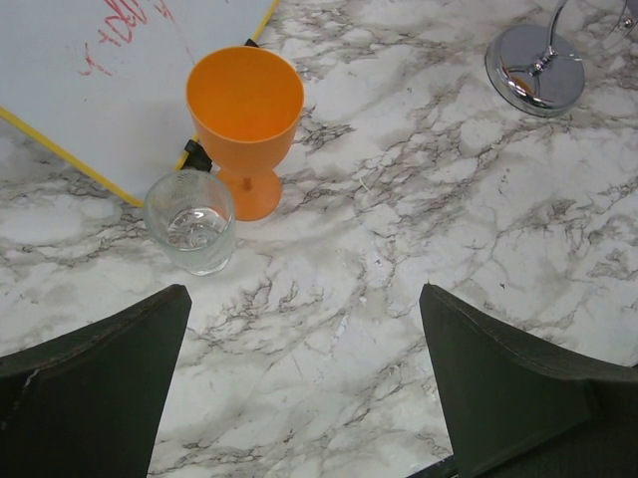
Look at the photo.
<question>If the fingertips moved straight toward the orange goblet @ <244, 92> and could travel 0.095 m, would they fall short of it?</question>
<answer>Yes</answer>
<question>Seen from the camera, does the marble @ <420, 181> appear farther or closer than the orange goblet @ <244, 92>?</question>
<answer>Farther</answer>
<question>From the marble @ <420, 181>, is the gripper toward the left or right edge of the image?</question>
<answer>Left</answer>
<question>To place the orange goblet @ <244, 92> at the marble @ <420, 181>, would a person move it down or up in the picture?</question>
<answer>Down</answer>
